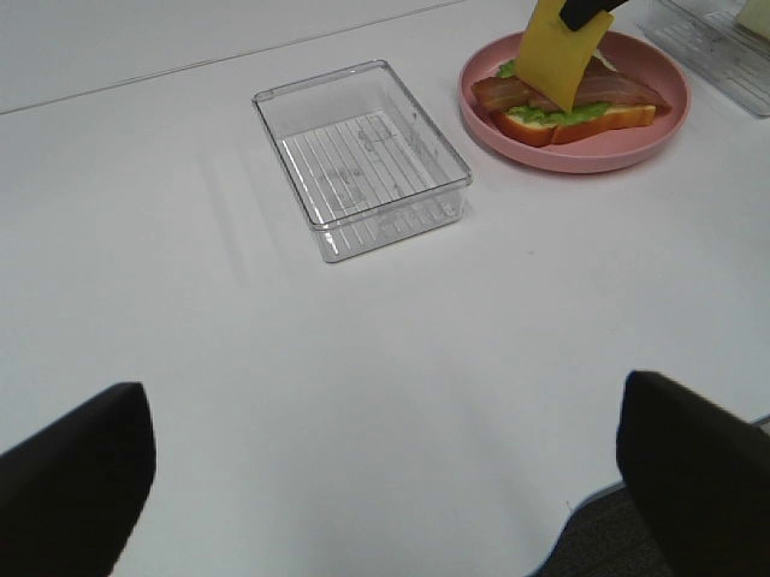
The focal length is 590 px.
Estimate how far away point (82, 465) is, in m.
0.10
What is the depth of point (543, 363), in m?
0.40
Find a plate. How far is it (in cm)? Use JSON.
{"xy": [614, 149], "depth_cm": 53.7}
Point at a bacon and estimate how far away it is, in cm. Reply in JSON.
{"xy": [603, 84], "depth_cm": 54.7}
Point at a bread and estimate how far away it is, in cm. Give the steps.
Location: (621, 114)
Edges: (500, 130), (653, 121)
Apparent size = √((653 - 500)² + (130 - 121)²) = 153 px
Physical size ≈ 14.0 cm
Distance = focal length × physical size / apparent size = 590 × 14.0 / 153 = 54.0 cm
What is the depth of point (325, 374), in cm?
40.7
